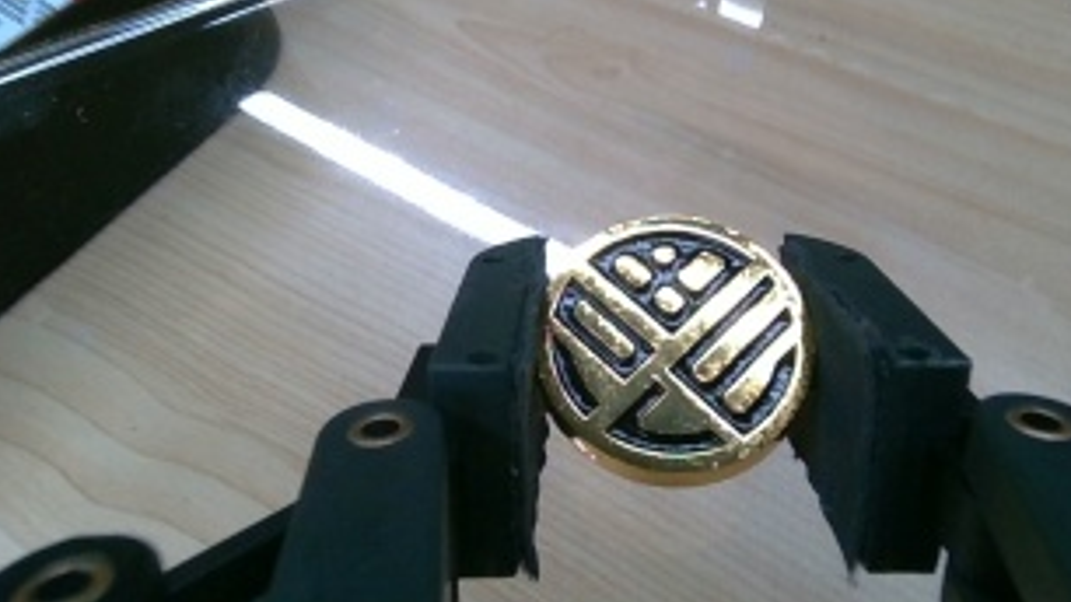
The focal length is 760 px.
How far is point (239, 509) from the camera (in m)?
0.187
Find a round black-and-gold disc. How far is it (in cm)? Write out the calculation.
Pixel: (673, 344)
Edge pixels: (673, 218), (673, 481)
Size in pixels = 481 - 218 = 263 px
Real size ≈ 3.2 cm
Depth = focal length · real size / size in pixels = 760 · 3.2 / 263 = 9.2 cm
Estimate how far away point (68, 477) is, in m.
0.194
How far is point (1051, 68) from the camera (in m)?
0.255
